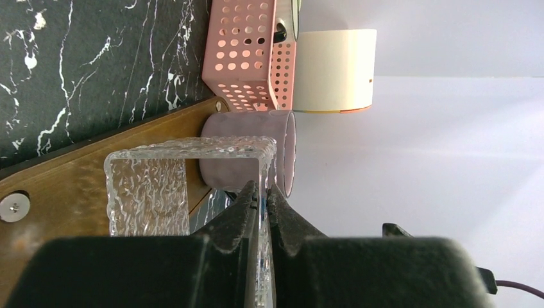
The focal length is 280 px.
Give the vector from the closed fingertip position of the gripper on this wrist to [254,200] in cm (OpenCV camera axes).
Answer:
(-0.3, 0.1, -3.3)

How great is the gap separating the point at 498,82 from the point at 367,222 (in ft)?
1.852

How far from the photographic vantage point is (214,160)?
25.9 cm

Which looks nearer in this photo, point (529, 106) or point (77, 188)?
point (77, 188)

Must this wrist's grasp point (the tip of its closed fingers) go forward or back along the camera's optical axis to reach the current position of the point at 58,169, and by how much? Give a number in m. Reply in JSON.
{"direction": "back", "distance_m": 0.021}

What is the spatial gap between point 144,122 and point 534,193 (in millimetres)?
946

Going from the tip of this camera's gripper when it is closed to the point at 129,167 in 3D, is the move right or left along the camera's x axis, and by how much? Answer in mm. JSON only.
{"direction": "left", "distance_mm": 83}

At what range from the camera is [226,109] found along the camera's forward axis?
13.27 inches

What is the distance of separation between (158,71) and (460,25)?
29.80 inches

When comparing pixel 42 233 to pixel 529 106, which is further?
pixel 529 106

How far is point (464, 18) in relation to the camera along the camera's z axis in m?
0.653

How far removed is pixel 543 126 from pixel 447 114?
233 millimetres

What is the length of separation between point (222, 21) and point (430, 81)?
2.496 feet

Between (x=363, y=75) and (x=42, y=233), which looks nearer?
(x=42, y=233)

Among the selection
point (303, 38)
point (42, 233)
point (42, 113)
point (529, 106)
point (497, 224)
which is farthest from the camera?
point (529, 106)

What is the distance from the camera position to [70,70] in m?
0.161

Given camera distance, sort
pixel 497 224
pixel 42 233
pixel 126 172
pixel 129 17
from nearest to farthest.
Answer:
1. pixel 42 233
2. pixel 126 172
3. pixel 129 17
4. pixel 497 224

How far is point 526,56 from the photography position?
0.735 metres

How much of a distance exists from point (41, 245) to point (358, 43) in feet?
1.966

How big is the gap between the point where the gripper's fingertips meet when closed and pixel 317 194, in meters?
0.689

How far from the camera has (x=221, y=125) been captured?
267mm

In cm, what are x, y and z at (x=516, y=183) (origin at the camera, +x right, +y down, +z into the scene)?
(66.5, 7.1, 72.9)

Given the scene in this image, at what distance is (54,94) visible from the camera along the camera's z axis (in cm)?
15.2

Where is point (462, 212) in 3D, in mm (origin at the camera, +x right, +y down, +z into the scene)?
(526, 149, 738)

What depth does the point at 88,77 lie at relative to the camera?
0.570ft

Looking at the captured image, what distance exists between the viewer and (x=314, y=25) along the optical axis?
73.3 cm

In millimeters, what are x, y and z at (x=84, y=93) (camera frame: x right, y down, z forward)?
(-114, -39, 171)
